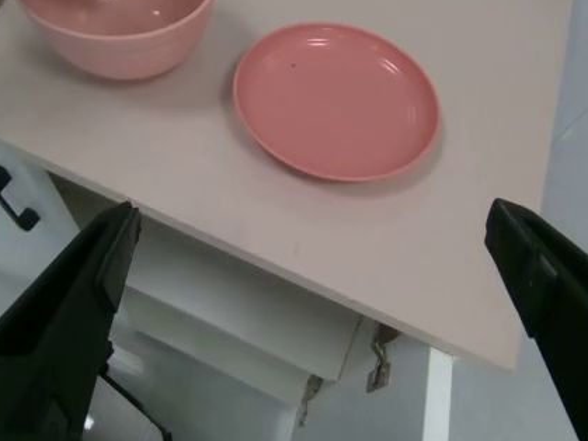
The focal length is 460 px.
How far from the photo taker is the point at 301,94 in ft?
1.27

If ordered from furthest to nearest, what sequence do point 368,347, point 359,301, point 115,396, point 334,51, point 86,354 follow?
point 115,396
point 368,347
point 334,51
point 359,301
point 86,354

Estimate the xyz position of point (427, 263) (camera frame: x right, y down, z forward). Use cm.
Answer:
(9.3, 3.0, 32.6)

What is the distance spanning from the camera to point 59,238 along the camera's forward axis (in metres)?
0.59

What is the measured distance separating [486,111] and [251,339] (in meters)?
0.43

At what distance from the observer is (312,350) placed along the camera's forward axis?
0.65 m

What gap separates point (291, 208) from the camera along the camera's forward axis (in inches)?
13.14

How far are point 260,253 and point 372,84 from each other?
18.7 cm

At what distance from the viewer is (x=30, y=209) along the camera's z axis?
0.49 meters

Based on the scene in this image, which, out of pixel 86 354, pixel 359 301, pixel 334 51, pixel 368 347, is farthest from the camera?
pixel 368 347

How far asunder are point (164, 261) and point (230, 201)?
384 millimetres

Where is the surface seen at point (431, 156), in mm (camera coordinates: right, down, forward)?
(108, -51, 368)

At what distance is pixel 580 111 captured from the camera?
778 mm

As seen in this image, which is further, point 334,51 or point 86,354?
point 334,51

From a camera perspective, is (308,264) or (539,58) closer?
(308,264)

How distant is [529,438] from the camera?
0.99 metres

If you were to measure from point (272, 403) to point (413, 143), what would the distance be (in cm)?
77.6

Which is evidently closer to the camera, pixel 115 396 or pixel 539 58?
pixel 539 58

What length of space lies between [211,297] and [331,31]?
408 mm

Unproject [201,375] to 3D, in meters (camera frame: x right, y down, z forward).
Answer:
(-0.205, 0.340, 0.994)

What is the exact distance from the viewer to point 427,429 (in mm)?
303

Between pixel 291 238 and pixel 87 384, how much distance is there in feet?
0.78

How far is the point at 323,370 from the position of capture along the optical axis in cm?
64.2
